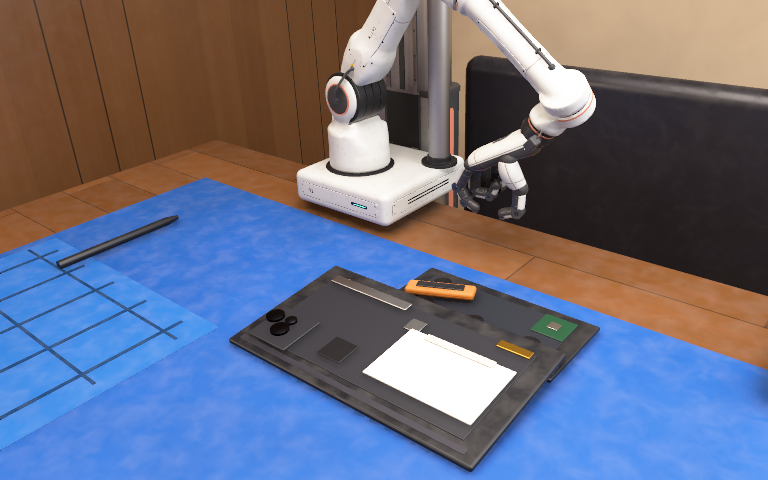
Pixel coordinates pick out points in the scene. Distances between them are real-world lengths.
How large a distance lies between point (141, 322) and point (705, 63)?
2.006 m

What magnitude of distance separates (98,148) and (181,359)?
136.6 centimetres

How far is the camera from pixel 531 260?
1.406m

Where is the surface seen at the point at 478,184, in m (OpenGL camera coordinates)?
(0.195, 0.114, -1.382)

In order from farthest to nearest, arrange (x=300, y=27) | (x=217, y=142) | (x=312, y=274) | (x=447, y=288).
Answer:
(x=300, y=27), (x=217, y=142), (x=312, y=274), (x=447, y=288)

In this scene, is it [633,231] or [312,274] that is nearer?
[312,274]

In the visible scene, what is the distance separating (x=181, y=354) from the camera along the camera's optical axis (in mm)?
1147

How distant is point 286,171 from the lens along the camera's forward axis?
1935 millimetres

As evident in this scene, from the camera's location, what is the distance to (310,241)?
4.955 feet

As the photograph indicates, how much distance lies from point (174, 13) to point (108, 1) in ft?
0.794

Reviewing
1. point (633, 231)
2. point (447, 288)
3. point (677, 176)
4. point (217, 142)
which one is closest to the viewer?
point (447, 288)

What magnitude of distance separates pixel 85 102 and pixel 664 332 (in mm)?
1869

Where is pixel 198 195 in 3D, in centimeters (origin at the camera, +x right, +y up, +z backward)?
(-49.2, 11.8, -178.0)

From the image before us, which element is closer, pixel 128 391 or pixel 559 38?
pixel 128 391

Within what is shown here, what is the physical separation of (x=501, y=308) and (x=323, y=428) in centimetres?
40.8

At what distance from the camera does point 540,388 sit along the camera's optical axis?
1001mm

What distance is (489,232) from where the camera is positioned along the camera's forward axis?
153.1 cm

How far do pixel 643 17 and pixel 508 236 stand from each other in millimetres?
1309

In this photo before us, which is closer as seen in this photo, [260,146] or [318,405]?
[318,405]

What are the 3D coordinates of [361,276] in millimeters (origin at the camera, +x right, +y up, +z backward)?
(-44, -71, -1298)

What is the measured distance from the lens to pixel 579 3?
2483mm

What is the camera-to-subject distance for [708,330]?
115.9 centimetres

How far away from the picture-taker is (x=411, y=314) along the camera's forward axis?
1175 mm
